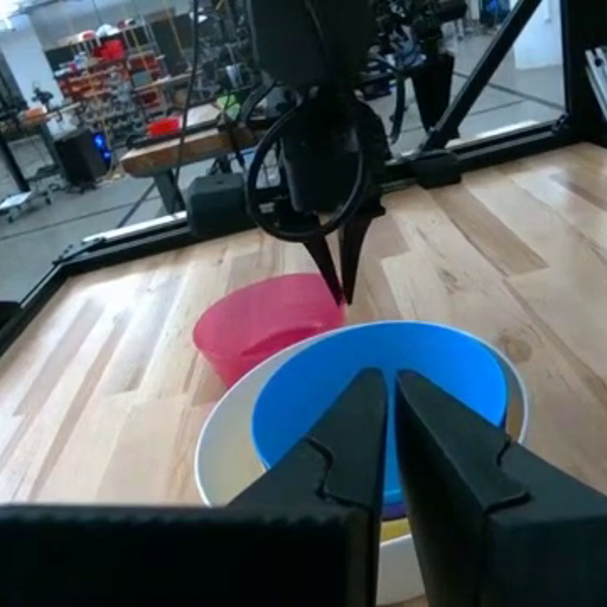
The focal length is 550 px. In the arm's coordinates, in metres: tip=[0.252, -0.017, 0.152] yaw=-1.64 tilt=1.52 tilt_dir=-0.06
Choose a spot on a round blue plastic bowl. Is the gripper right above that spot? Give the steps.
Round blue plastic bowl: pixel (427, 348)
Spot straight below the gripper: below the image
Offset right in the image ~ 0.018 m
Offset up in the image ~ 0.168 m
Image right, in the arm's axes = (cos(yaw), sin(yaw)) = (cos(-1.64), sin(-1.64)) = (-0.069, -0.998)
Image up, in the arm's axes = (-sin(yaw), cos(yaw)) = (0.998, -0.069)
Move = offset right * image right + offset up * image up = 0.018 * (-0.069, -0.998) + 0.168 * (0.998, -0.069) = (0.166, -0.030) m
New position = tip + move = (0.252, -0.017) + (0.166, -0.030) = (0.418, -0.047) m
Length of the move = sqrt(0.166**2 + (-0.030)**2) = 0.169 m
Lined up (within 0.02 m)? 0.169 >= 0.02, so no
